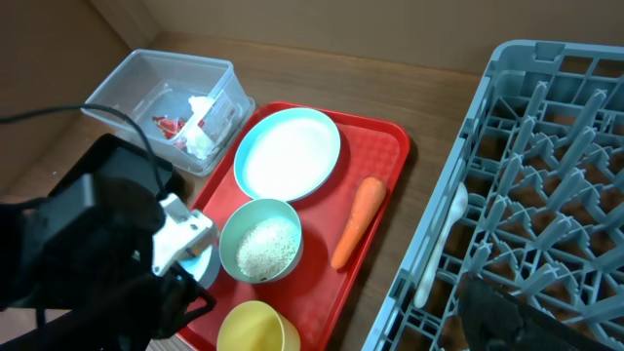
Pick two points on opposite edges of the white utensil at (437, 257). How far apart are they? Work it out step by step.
Physical size ≈ 15.0 cm
Edge pixels: (417, 307), (466, 188)
Size in the image = sqrt((466 - 417)^2 + (307 - 188)^2) = 129 px
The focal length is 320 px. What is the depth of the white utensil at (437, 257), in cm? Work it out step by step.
Distance from the camera = focal length * physical size / size in the image = 320 * 15.0 / 129 = 37.2 cm
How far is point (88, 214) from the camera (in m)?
0.219
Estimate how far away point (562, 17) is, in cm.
37.6
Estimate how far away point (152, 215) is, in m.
0.273
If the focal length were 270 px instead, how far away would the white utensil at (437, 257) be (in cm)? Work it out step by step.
Distance from the camera = focal length * physical size / size in the image = 270 * 15.0 / 129 = 31.4 cm
